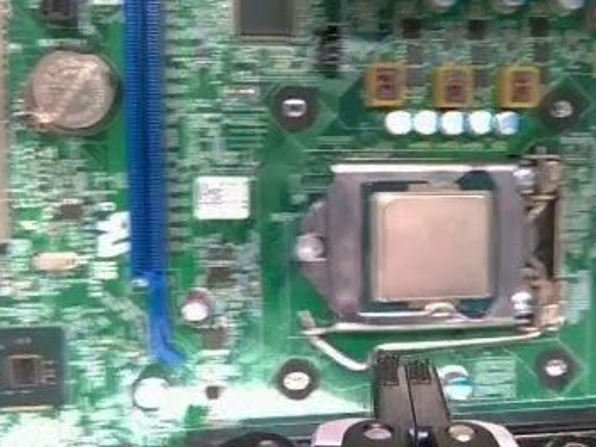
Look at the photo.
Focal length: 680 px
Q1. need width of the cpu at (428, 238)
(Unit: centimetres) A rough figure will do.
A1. 3

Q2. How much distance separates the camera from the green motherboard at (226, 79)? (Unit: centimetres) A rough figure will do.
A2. 18

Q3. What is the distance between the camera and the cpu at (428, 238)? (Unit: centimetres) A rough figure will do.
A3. 18

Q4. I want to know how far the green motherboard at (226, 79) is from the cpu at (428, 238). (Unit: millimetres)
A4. 69

